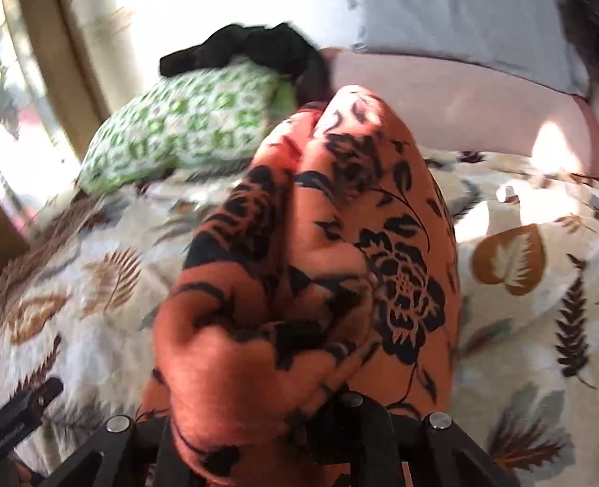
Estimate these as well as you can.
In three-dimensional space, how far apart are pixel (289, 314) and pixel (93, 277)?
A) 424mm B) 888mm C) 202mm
A) 424mm

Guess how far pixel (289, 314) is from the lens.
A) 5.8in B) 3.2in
B) 3.2in

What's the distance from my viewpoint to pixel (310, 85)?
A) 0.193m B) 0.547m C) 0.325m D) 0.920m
B) 0.547m

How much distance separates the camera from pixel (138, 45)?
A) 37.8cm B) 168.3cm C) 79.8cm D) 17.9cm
C) 79.8cm

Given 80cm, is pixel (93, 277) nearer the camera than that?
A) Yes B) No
A) Yes

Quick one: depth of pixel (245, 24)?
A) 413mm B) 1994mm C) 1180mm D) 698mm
D) 698mm

